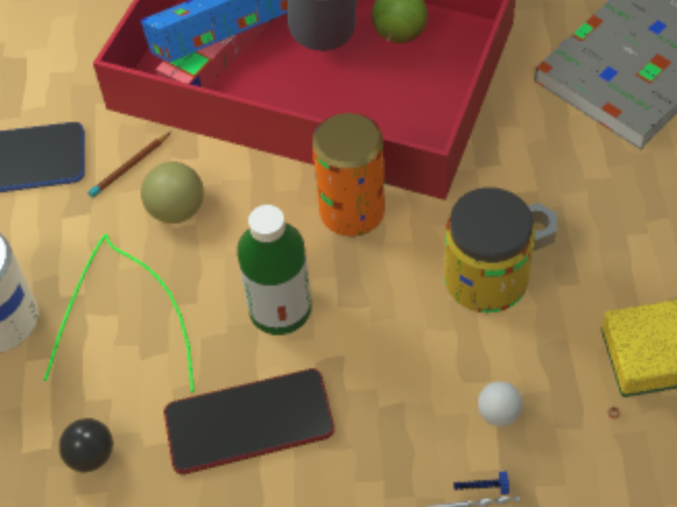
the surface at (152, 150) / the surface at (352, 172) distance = 0.26 m.
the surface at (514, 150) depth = 1.31 m.
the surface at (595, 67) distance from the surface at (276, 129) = 0.35 m.
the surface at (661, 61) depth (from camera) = 1.34 m.
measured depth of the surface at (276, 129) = 1.28 m.
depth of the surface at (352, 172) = 1.17 m.
